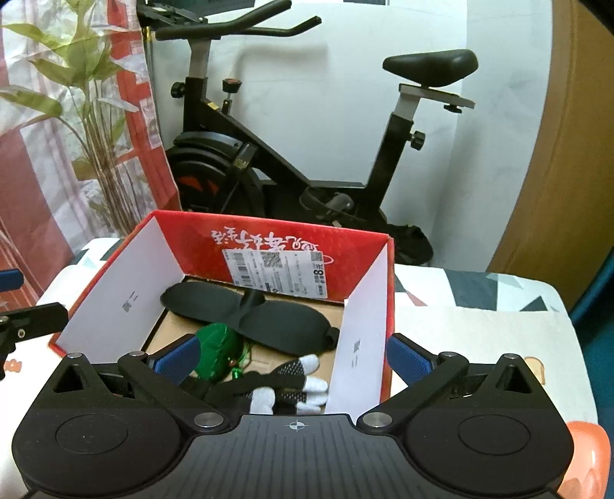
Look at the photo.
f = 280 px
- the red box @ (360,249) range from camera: 30.8 cm.
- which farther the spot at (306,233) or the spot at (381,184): The spot at (381,184).
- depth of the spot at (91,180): 50.3 cm.
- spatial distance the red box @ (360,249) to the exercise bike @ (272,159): 59.8 cm.
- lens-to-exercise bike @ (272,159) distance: 80.6 cm.
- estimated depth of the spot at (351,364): 25.7 cm.
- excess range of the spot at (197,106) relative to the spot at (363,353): 47.1 cm.
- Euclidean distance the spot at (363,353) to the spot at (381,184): 64.6 cm.
